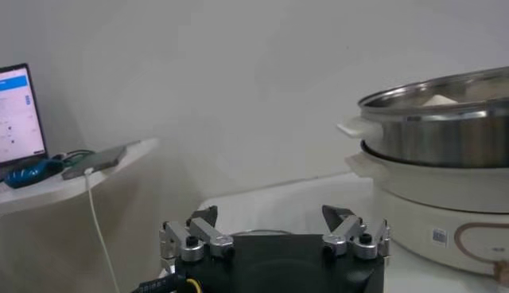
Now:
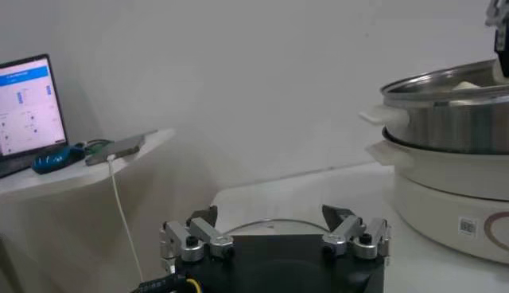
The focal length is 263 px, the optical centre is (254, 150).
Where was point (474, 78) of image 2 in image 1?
[447, 91]
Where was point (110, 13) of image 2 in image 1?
[92, 22]
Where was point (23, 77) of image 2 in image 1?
[2, 86]
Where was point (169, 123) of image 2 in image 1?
[153, 133]
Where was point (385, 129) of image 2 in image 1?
[363, 141]
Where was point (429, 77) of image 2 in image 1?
[405, 90]
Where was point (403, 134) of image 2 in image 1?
[379, 146]
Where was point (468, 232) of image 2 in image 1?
[440, 242]
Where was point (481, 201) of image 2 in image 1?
[452, 212]
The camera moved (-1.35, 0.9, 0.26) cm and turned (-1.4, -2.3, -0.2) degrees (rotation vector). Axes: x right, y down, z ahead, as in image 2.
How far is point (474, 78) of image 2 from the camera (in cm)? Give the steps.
Same point in image 1: (447, 91)
Lens distortion: small
Without the rotation = (447, 91) rotated by (1.4, 2.3, 0.2) degrees = (465, 83)
Shift in x = 465 - 474 = -9 px, too small to triangulate
Depth ≈ 46.4 cm
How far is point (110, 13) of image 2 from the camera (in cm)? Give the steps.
Same point in image 1: (92, 22)
Lens distortion: small
Without the rotation = (92, 22) rotated by (1.4, 2.3, 0.2) degrees = (105, 17)
Shift in x = 105 - 110 = -5 px, too small to triangulate
Depth ≈ 66.6 cm
